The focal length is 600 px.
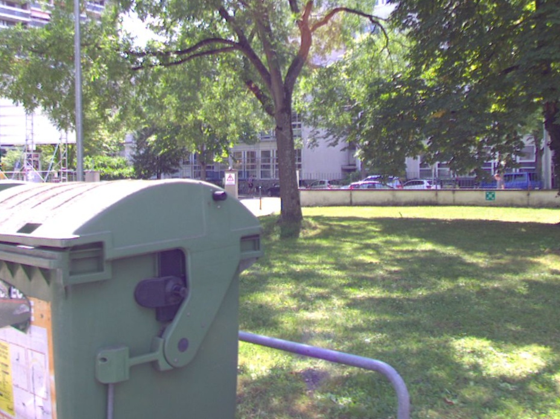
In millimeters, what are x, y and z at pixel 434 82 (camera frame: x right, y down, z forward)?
(5121, -4101, 20084)

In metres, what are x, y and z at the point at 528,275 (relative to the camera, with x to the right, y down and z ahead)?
(3.13, 0.79, 7.87)

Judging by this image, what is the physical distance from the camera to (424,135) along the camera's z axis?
16699 millimetres

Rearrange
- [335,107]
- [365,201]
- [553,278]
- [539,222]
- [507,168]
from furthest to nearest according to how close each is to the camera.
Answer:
[365,201] > [335,107] > [539,222] > [507,168] > [553,278]

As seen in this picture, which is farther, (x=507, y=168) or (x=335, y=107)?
(x=335, y=107)

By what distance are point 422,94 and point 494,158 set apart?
10.5ft

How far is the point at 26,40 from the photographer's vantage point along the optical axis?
463 inches

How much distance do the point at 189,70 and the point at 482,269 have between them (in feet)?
36.5

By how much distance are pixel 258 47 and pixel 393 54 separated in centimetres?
642

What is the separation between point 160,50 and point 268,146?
43.4m

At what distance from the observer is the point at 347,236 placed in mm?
13189

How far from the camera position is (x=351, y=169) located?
60.5 m

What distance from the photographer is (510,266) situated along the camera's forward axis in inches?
328

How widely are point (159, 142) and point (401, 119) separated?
35914 millimetres

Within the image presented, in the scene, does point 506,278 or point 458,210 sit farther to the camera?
point 458,210

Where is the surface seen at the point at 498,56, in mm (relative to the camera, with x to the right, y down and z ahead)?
(5764, -3942, 16095)

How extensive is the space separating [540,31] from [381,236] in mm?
5730

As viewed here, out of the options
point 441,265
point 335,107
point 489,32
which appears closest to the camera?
point 441,265

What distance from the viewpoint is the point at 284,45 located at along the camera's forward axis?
47.4ft

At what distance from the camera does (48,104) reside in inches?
562

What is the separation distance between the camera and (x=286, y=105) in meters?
14.9

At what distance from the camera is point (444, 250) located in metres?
10.5

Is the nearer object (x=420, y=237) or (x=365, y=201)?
(x=420, y=237)
